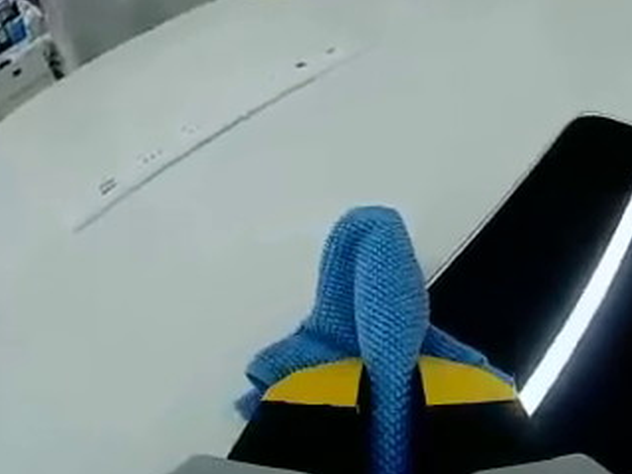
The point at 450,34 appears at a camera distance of 34cm.
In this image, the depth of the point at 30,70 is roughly 182cm.
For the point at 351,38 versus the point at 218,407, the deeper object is the point at 351,38.
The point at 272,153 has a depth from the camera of 26cm.
